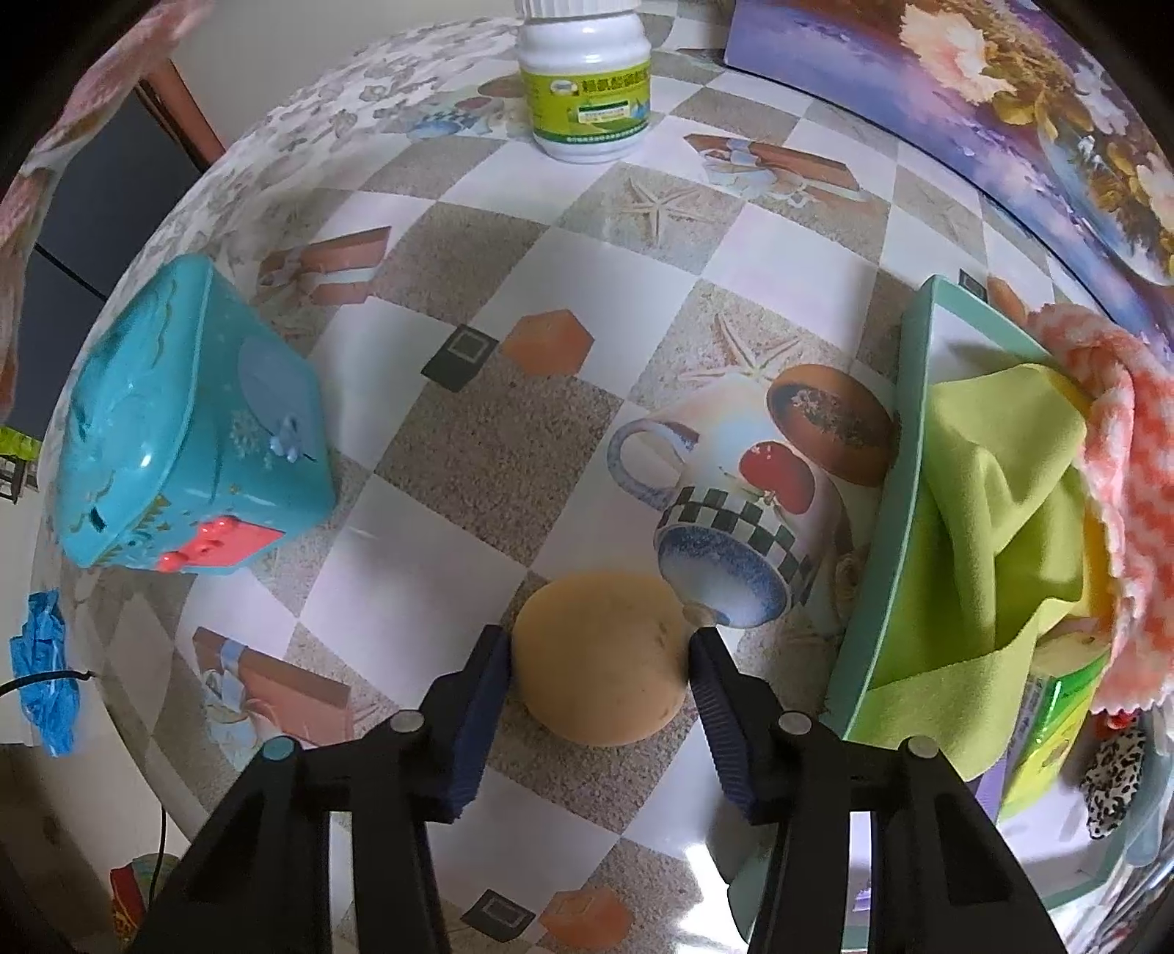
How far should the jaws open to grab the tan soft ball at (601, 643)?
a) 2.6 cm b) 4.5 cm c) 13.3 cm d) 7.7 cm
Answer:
b
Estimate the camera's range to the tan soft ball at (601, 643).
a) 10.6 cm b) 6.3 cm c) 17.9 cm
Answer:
a
